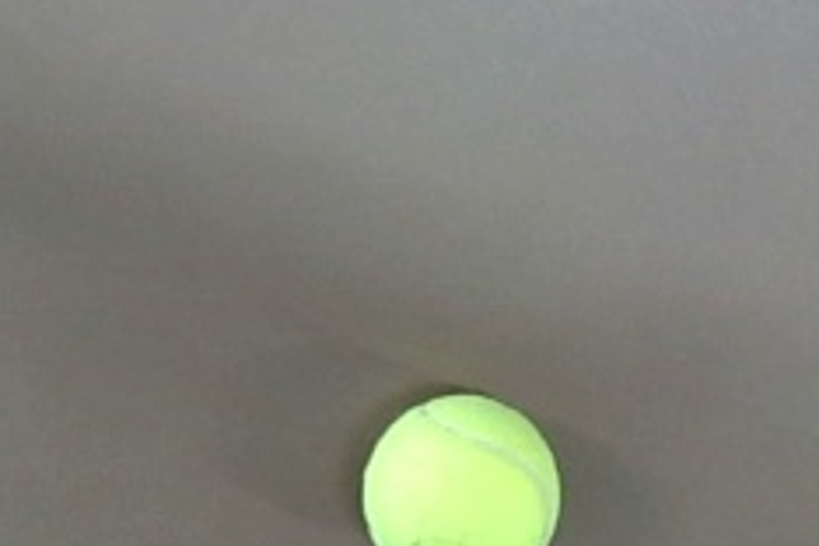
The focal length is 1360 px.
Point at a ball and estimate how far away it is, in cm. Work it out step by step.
Pixel: (460, 491)
Edge pixels: (373, 452), (551, 541)
Size in the image = √((551 − 373)² + (541 − 452)²) = 199 px
Real size ≈ 6.6 cm
Depth = focal length × real size ÷ size in the image = 1360 × 6.6 ÷ 199 = 45.1 cm
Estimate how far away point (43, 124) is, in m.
0.448
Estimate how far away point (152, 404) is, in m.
0.460
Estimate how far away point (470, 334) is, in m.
0.454
